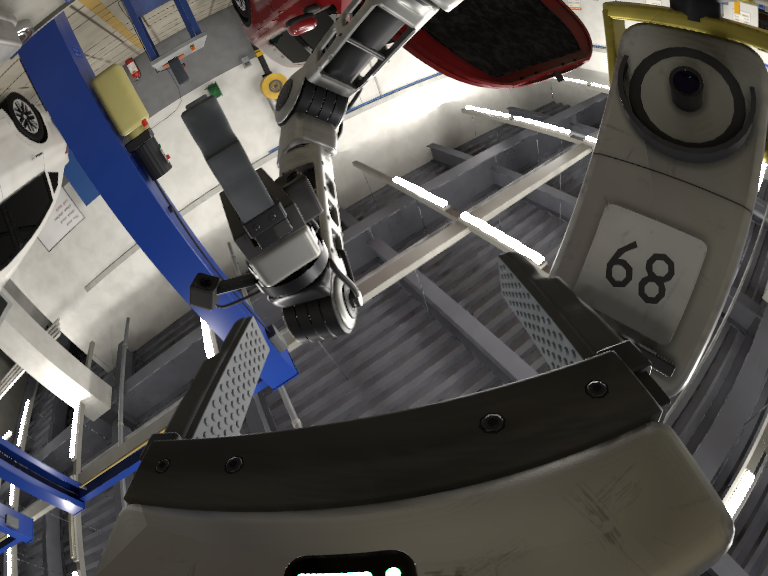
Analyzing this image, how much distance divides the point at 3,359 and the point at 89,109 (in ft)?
44.821

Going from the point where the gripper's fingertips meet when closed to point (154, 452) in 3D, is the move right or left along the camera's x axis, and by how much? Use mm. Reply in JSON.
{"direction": "left", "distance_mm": 52}

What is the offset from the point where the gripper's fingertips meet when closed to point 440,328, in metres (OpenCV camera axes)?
(0.824, 0.580, 4.872)

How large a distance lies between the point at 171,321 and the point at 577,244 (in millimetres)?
8701

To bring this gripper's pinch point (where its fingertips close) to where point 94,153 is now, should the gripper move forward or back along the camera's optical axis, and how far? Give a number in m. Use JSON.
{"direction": "forward", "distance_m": 1.151}

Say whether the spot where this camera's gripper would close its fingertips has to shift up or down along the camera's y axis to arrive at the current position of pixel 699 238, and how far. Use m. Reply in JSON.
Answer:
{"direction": "up", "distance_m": 0.036}

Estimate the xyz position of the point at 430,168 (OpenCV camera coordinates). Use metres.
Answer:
(1.153, -2.964, 8.305)

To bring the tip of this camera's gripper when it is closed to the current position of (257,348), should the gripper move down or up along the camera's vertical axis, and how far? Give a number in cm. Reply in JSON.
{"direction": "down", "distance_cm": 1.9}

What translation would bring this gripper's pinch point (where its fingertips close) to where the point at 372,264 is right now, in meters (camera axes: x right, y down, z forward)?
(-0.205, -0.433, 6.181)

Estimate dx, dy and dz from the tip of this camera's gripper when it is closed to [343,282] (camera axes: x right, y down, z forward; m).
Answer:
(-0.033, -0.013, 0.158)

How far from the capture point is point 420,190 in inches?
199.70

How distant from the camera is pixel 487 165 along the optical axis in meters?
6.641

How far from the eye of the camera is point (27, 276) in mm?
4682

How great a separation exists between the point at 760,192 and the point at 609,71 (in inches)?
372.41

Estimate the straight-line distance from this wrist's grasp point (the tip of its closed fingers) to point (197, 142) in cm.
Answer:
12.8

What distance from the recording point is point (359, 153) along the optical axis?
754.5 cm

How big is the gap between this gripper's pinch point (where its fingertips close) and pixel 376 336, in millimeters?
5193

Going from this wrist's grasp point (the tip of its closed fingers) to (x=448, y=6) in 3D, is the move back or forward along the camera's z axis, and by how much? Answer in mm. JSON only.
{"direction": "forward", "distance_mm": 128}

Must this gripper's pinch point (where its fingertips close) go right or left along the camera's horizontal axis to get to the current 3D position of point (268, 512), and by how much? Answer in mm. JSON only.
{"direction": "left", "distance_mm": 16}

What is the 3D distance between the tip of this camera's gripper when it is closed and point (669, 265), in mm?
170
